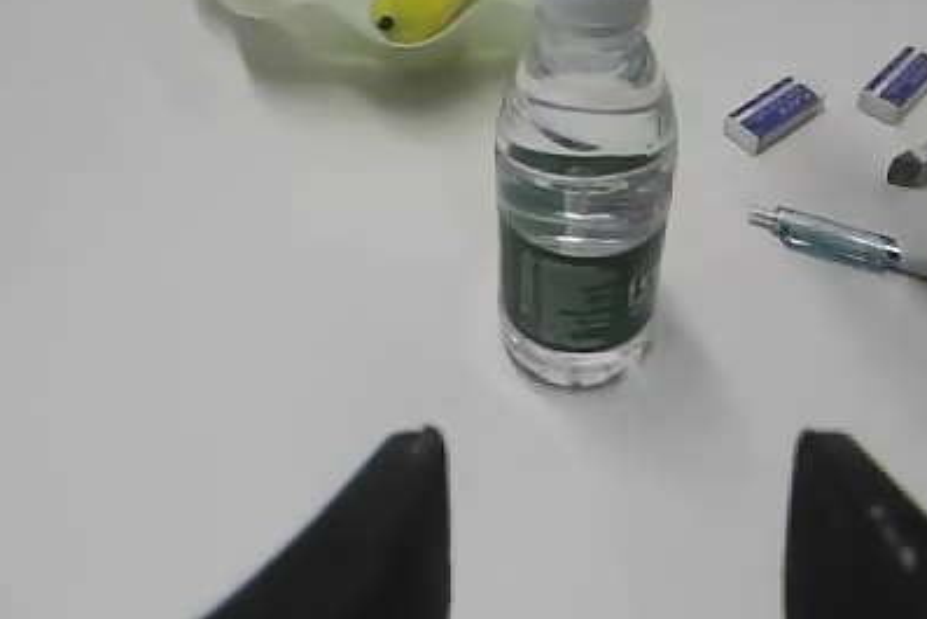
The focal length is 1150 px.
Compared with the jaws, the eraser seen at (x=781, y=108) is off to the right.
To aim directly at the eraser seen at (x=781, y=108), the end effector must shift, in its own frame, down.
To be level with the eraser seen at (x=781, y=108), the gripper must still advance 400 mm.
